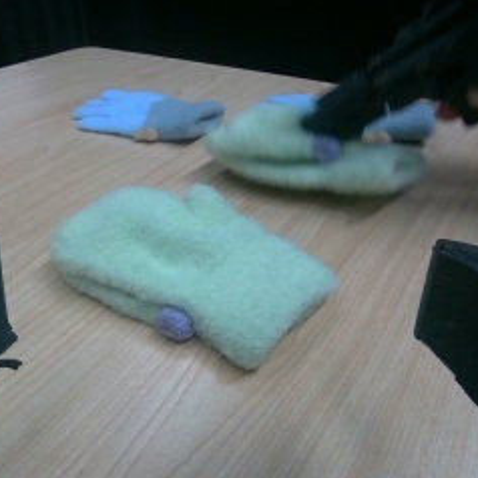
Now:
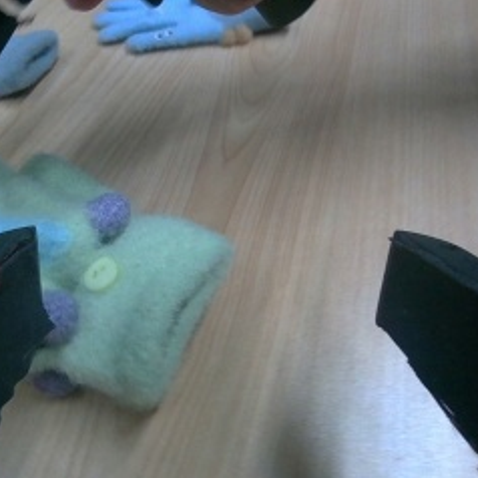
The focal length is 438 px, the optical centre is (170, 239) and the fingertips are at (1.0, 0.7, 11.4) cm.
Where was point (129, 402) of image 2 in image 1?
[234, 360]
